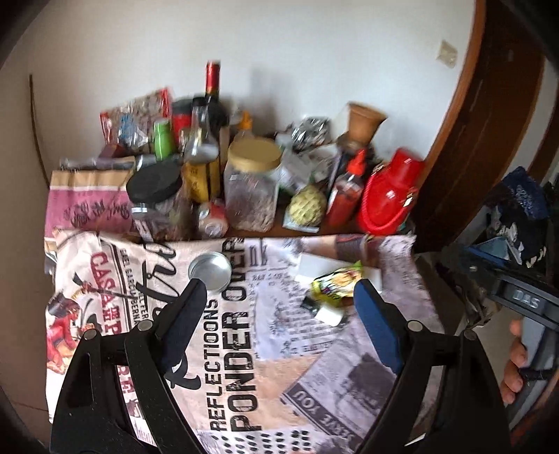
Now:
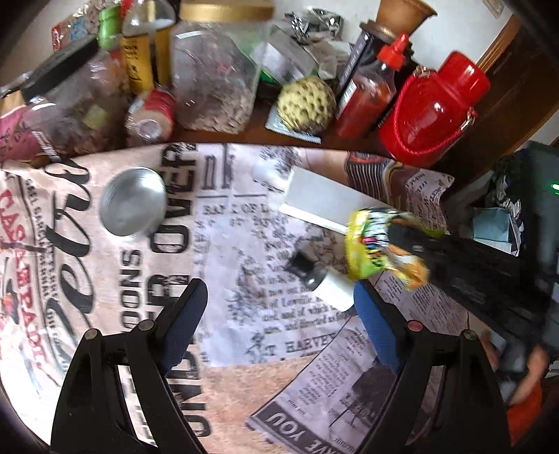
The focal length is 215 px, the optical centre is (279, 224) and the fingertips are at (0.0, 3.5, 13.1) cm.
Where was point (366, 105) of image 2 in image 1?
[345, 203]
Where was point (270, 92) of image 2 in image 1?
[284, 198]
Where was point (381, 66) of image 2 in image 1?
[351, 175]
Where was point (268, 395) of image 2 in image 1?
[294, 378]
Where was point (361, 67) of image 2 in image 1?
[339, 176]
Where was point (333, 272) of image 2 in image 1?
[327, 304]
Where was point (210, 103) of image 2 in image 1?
[249, 213]
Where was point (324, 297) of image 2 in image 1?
[322, 318]
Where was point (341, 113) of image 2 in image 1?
[330, 210]
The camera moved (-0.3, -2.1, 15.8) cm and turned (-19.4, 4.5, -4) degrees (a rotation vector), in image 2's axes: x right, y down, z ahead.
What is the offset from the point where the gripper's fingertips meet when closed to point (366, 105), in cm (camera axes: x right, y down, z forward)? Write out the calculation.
Match in image 1: (345, 203)
Lens distortion: too large to triangulate
Depth by eye ≈ 21.9 cm
Right of the camera ≈ 10.8 cm
Down from the camera ≈ -14.6 cm
Offset = (right, down, depth) − fingertips = (10.8, -14.6, 21.9) − (0.0, 3.5, 13.1) = (10.8, -18.1, 8.8) cm
Between the fingers? no
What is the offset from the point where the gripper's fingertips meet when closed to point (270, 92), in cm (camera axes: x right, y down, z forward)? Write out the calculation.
Match in image 1: (284, 198)
Lens distortion: too large to triangulate
Depth by eye ≈ 25.4 cm
Right of the camera ≈ -1.2 cm
Down from the camera ≈ -18.1 cm
Offset = (right, down, depth) − fingertips = (-1.2, -18.1, 25.4) − (0.0, 3.5, 13.1) = (-1.2, -21.6, 12.3) cm
Between the fingers? no
